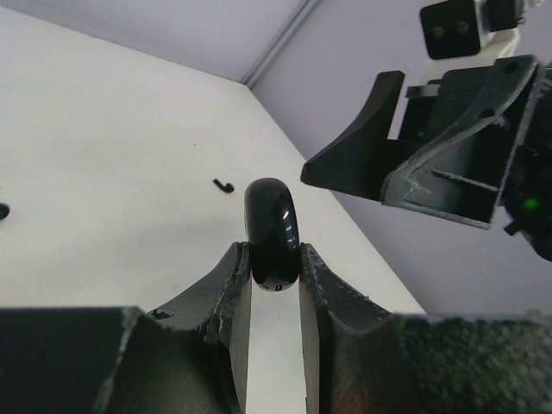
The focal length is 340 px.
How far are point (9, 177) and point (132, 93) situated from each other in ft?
0.833

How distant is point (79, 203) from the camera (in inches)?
12.58

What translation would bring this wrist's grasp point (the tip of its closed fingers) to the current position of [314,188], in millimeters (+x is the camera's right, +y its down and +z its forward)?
(80, -64, 570)

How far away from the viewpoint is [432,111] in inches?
9.33

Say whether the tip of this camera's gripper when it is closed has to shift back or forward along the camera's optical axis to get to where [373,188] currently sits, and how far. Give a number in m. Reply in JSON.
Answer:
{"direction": "forward", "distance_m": 0.112}

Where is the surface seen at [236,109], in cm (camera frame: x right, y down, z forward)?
(-8.5, -21.7, 72.4)

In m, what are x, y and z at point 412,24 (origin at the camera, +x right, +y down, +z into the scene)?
(0.281, -0.383, 0.691)

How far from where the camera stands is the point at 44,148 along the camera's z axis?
332mm

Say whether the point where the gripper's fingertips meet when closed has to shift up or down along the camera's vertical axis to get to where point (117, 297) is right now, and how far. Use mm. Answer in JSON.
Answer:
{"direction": "down", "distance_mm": 56}

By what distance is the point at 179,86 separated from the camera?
61.4 cm

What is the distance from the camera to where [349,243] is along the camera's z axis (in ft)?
2.177

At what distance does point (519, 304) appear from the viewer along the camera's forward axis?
65.0 centimetres

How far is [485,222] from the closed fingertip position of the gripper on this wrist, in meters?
0.128

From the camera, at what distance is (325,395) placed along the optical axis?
68 mm

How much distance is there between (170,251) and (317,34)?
67.0cm

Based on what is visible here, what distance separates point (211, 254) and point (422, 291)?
53.8 cm

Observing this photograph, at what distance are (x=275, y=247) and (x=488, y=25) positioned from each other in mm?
222

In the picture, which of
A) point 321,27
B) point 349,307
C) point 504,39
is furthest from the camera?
point 321,27

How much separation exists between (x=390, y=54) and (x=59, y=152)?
65.8cm

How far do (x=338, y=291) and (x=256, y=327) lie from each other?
0.982 feet

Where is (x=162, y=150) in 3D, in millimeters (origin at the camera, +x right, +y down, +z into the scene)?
(-155, -81, 459)

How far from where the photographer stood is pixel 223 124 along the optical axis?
0.633m

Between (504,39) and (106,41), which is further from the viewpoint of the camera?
(106,41)

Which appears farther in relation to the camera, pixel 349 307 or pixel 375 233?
pixel 375 233

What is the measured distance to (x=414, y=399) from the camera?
0.096ft

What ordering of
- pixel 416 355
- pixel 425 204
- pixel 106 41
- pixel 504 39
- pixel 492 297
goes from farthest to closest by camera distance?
pixel 492 297 → pixel 106 41 → pixel 504 39 → pixel 425 204 → pixel 416 355

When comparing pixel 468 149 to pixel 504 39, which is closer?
pixel 468 149
